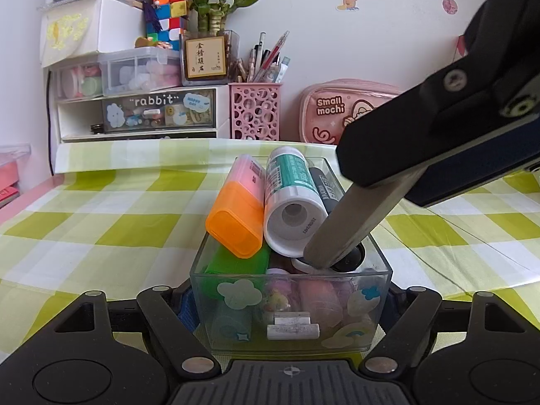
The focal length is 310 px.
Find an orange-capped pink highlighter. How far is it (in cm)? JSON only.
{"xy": [235, 220], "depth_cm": 11.2}
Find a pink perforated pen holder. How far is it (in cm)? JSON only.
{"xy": [254, 102], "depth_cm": 40.6}
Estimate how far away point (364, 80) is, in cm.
42.7
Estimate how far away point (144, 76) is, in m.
0.304
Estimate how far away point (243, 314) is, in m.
0.105
